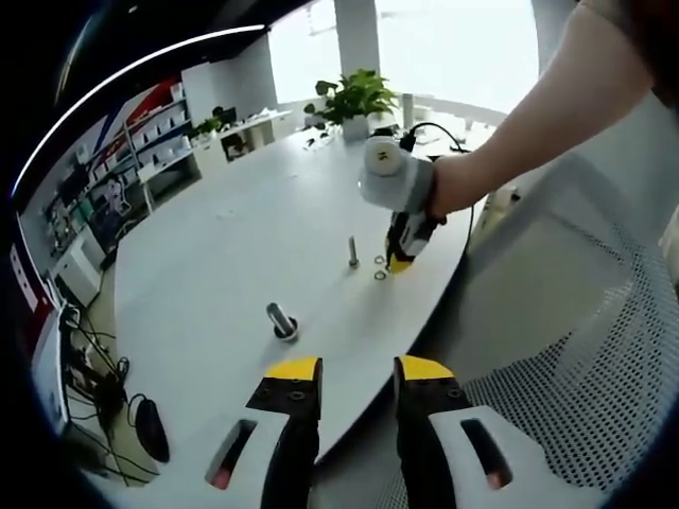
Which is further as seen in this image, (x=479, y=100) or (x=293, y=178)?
(x=479, y=100)

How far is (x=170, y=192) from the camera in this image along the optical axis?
11.156 feet

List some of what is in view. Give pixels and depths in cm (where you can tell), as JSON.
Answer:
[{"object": "windows", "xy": [445, 42]}, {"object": "plant", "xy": [353, 97], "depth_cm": 79.7}]

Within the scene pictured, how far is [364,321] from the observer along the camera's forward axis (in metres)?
0.31

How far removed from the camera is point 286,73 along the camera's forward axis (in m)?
3.04

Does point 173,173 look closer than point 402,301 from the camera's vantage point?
No

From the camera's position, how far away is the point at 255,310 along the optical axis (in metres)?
0.33

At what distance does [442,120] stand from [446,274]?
1555mm

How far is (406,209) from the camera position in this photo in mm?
236

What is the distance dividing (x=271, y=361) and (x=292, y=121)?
402.0 cm

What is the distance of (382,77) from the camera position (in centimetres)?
77.2

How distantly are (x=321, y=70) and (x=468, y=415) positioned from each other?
13.716 feet

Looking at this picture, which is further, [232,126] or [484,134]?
[232,126]

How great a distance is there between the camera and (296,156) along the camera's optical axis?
88.3 centimetres

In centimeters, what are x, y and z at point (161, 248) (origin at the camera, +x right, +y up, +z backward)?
(-60.0, 3.1, -50.7)

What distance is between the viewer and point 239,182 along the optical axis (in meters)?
0.75

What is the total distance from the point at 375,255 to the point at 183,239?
559mm

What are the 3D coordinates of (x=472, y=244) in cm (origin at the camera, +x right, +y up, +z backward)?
(22.8, 2.7, -39.2)
